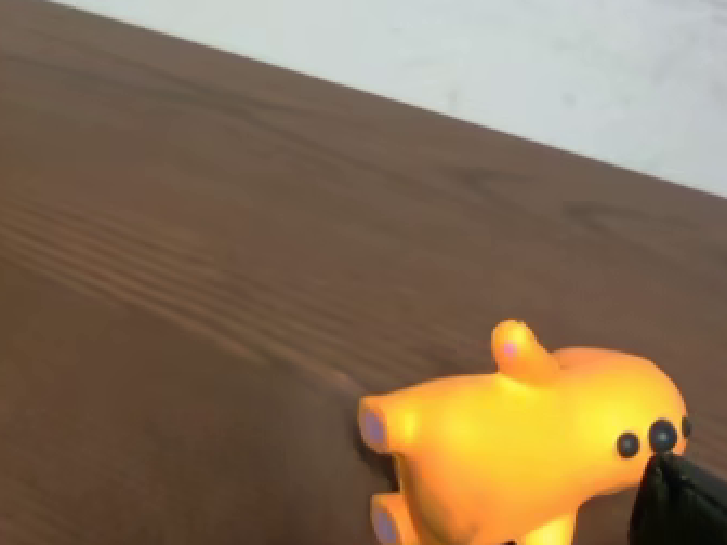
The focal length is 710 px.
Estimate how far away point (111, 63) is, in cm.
59.2
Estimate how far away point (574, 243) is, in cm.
47.6
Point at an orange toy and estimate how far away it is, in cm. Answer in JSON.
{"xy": [522, 440], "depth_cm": 24.5}
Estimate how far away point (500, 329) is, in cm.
25.1
